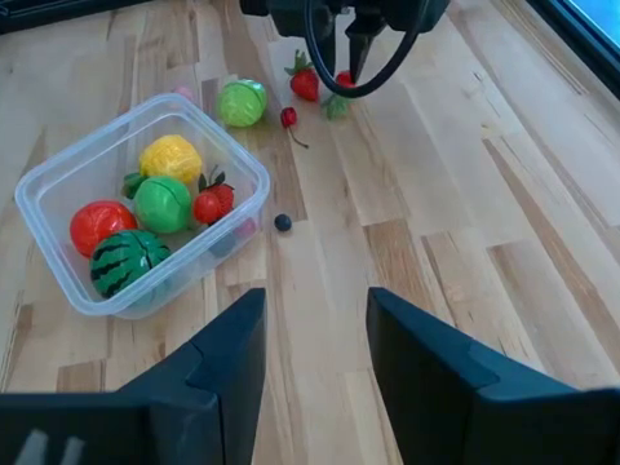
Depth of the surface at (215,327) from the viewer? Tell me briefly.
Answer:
Seen from the camera, the surface at (215,327) lies at a depth of 8cm.
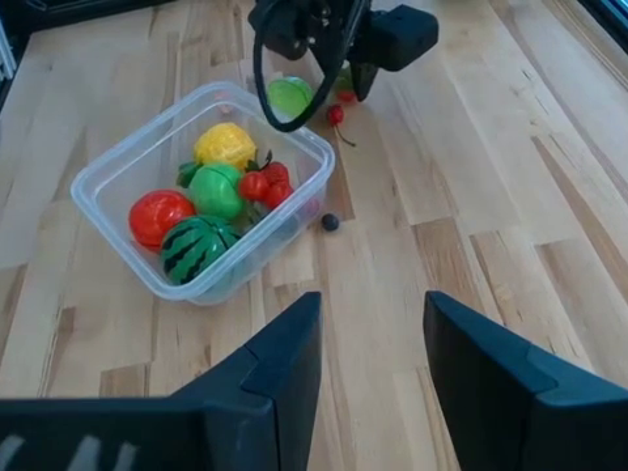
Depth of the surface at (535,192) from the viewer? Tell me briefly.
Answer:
Seen from the camera, the surface at (535,192) lies at a depth of 37cm.
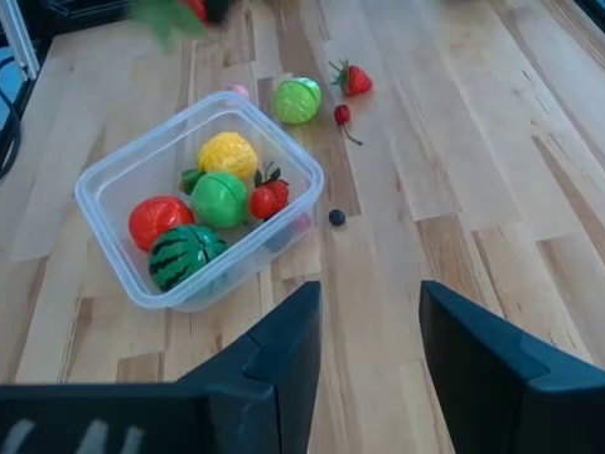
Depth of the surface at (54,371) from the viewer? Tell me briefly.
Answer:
Seen from the camera, the surface at (54,371) lies at a depth of 36cm.
